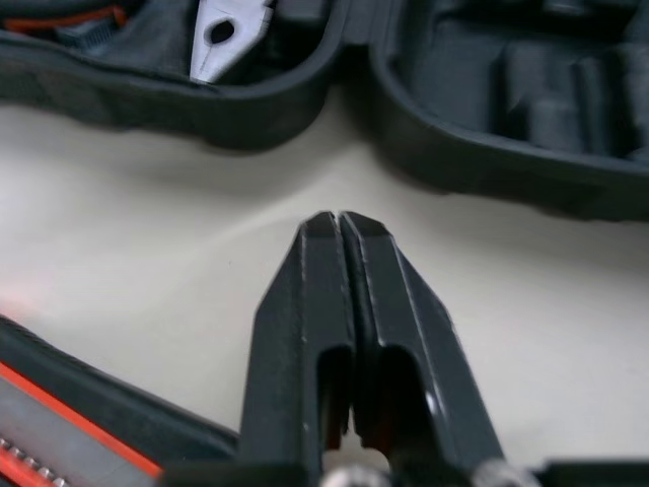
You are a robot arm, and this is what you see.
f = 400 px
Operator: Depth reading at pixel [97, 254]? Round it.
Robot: 11 centimetres
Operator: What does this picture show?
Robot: A dark two-fingered gripper points across a pale surface toward an open case with molded compartments and a metal tool in it, with a grey, black and red object at the lower left.
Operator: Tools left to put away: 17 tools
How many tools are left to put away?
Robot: There are 17 tools left to put away.
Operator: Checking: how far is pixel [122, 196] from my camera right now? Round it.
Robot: 11 centimetres
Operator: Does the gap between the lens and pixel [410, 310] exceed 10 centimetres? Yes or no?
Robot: no
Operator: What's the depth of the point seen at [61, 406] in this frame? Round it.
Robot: 8 centimetres
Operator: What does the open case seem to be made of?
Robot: It seems to be made of molded plastic.
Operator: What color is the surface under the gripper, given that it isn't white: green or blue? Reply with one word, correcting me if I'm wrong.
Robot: White
